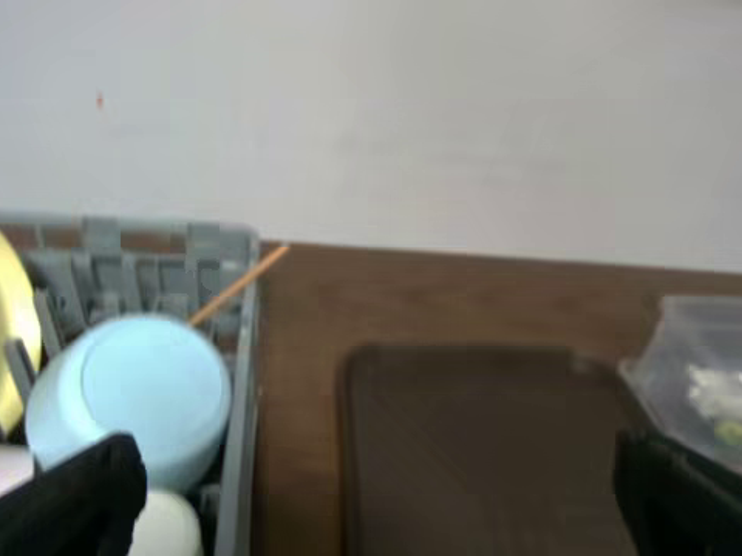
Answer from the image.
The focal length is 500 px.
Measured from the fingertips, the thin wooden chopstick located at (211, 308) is 34.1 cm away.
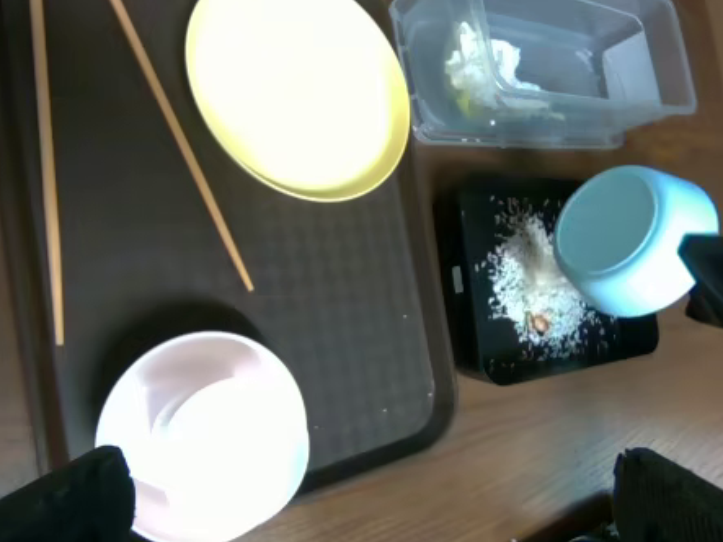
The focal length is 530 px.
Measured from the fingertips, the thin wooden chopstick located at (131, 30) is 36.5 cm away.
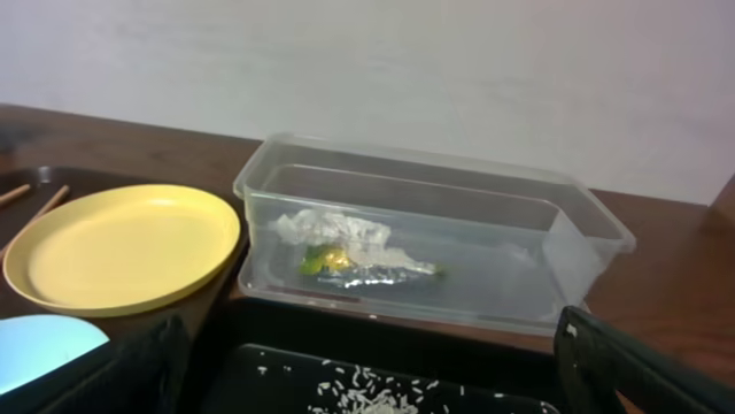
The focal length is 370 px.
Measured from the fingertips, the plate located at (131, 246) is 34.0 cm away.
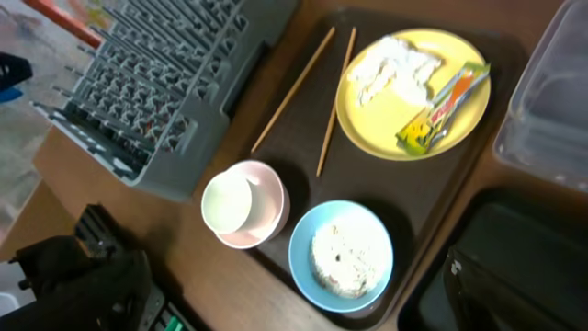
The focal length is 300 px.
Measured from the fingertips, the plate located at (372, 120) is 34.7 cm away.
